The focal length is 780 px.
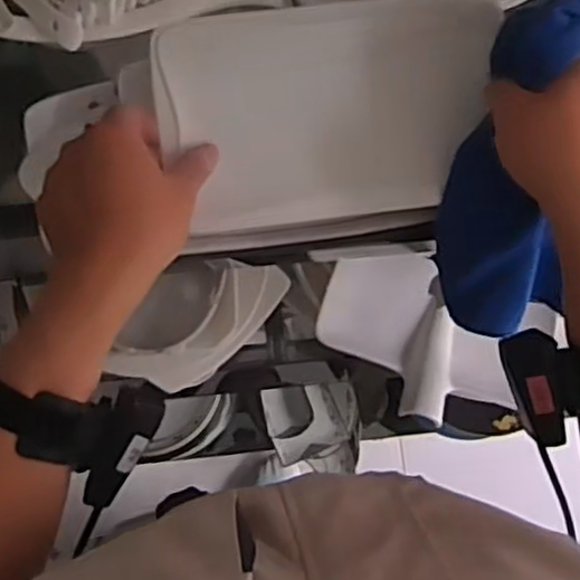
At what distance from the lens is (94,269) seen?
17.34 inches

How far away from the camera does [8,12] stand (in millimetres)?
499

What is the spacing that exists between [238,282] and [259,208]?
207 mm

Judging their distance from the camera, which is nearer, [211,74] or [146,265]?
[146,265]

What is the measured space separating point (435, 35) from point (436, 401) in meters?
0.36

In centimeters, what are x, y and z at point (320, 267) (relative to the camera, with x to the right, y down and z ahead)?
(3.3, -2.5, 86.0)

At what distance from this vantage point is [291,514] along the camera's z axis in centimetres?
40.9

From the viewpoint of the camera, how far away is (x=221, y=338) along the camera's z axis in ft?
2.56

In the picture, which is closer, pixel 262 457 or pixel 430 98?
pixel 430 98

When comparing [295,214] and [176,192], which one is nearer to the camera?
[176,192]

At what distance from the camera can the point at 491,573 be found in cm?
32.1

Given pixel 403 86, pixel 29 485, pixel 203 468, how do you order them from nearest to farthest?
pixel 29 485 → pixel 403 86 → pixel 203 468

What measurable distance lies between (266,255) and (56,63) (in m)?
0.39

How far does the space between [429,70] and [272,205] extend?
152 mm

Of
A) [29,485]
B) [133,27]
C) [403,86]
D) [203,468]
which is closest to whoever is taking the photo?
[29,485]

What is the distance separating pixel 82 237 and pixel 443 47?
0.974 feet

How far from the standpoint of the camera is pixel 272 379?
1379 mm

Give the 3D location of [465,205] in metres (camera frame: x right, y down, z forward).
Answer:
(0.121, -0.059, 0.537)

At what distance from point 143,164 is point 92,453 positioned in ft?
0.56

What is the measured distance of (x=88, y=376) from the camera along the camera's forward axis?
0.45 m

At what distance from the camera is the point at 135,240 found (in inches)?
17.83

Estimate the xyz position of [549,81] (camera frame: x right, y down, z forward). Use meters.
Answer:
(0.160, -0.129, 0.480)

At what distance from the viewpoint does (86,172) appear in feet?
1.51
